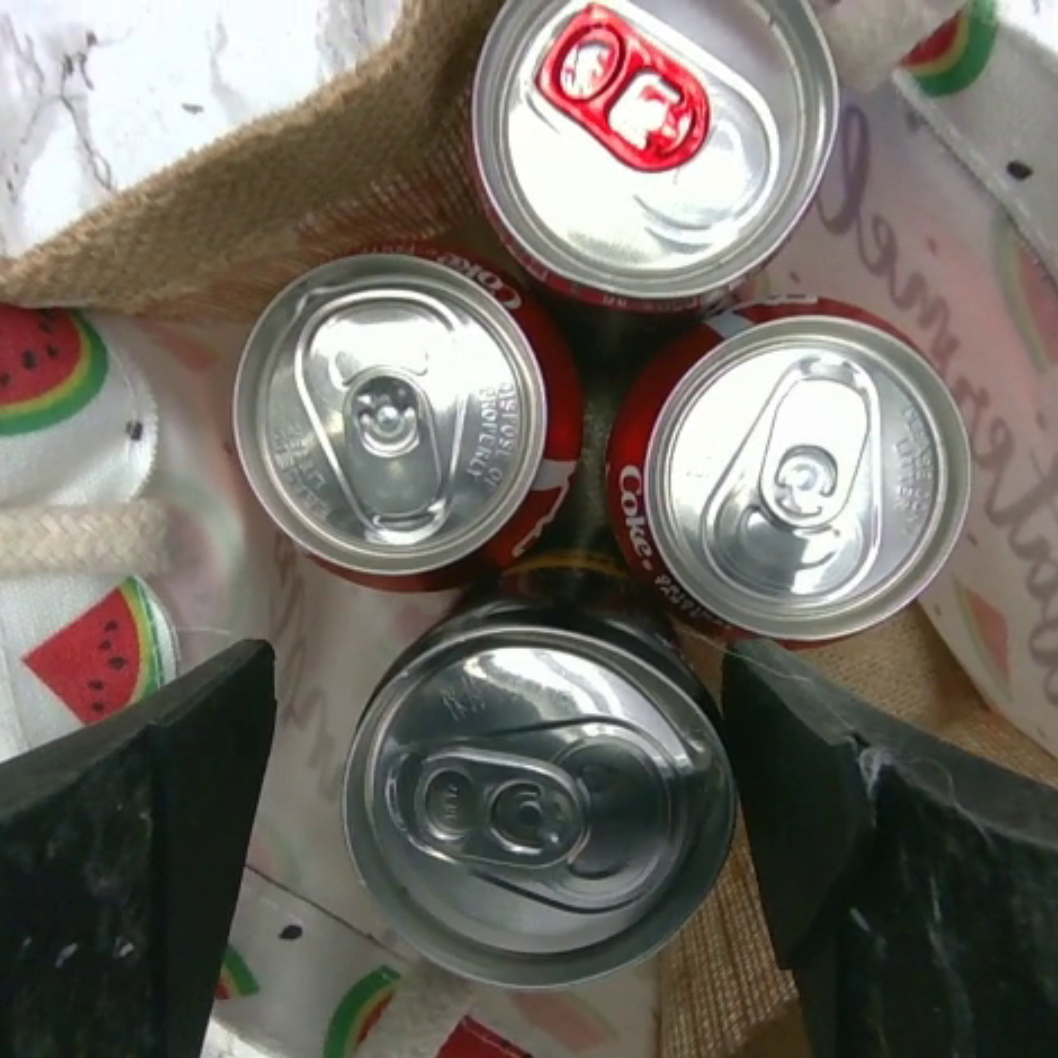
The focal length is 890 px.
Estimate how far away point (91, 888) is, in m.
0.09
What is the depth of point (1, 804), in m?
0.08
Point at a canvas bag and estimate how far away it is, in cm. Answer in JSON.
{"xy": [1018, 241], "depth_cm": 14.0}
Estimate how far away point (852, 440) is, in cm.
14.6
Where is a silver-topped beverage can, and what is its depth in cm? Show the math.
Pixel: (653, 133)
Edges: (476, 155), (829, 155)
Apparent size = 829 − 476 = 353 px
True size ≈ 5.1 cm
Distance from the camera = focal length × true size / apparent size = 890 × 5.1 / 353 = 12.9 cm
